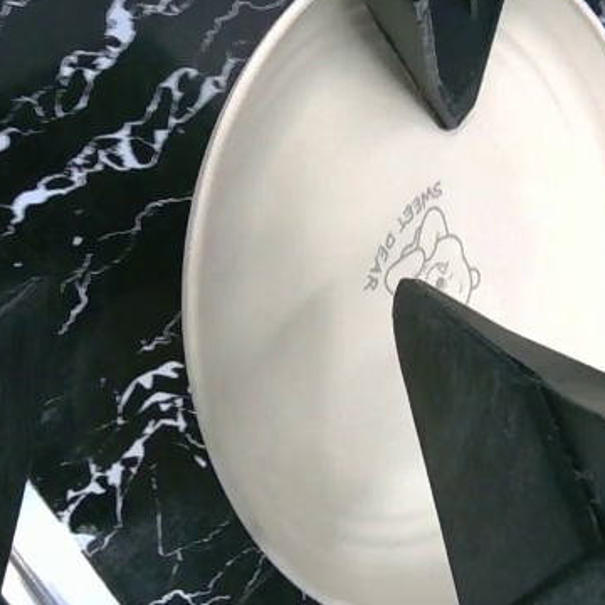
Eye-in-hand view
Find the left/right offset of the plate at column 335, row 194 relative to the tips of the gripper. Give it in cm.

3.1 centimetres to the right

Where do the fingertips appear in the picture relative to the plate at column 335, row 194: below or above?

below

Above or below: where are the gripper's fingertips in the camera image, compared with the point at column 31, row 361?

above

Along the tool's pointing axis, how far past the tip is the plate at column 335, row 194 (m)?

0.042 metres

